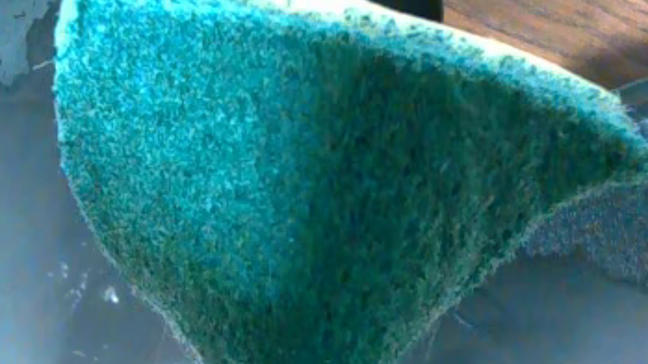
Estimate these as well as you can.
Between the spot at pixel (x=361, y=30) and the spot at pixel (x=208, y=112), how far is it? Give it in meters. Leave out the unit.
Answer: 0.018
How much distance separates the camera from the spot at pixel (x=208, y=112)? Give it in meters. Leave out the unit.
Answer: 0.064
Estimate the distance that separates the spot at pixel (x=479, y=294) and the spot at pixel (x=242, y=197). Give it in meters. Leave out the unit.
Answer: 0.199
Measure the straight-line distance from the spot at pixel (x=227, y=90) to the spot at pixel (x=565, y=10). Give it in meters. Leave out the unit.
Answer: 0.221
